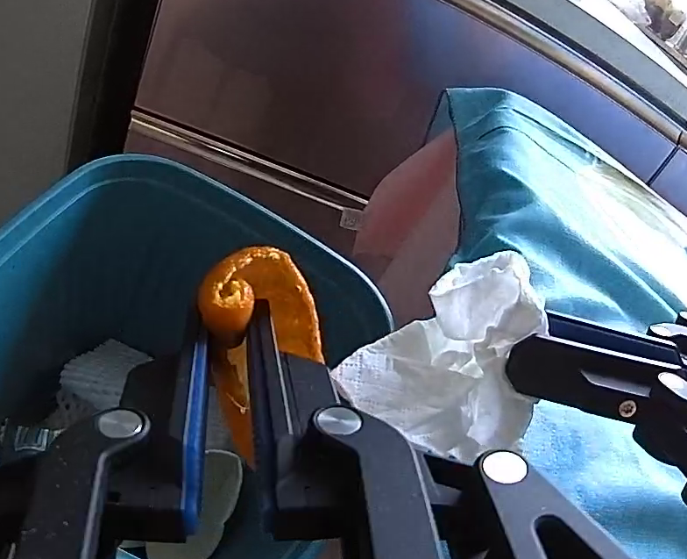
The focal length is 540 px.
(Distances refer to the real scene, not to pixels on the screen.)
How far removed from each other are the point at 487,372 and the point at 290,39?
520mm

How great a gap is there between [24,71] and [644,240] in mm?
637

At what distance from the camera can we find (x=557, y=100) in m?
0.611

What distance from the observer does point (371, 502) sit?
0.225ft

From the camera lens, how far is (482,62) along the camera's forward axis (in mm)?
579

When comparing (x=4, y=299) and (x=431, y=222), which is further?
(x=431, y=222)

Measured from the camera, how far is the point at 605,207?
38.0cm

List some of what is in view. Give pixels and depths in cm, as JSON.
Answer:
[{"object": "orange peel", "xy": [287, 304], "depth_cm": 11.9}]

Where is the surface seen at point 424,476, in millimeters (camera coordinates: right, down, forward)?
(14, 31, 80)

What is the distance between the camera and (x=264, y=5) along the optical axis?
20.96 inches

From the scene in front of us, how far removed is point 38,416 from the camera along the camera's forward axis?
1.029 feet

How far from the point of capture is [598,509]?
0.641 feet

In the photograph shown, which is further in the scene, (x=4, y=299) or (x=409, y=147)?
(x=409, y=147)

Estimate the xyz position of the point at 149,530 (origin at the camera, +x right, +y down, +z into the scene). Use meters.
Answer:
(-0.025, 0.037, 0.069)

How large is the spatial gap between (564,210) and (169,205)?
0.249m

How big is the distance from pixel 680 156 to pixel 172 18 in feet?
2.366

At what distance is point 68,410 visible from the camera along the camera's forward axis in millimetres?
318

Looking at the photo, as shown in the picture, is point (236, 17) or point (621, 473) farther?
point (236, 17)
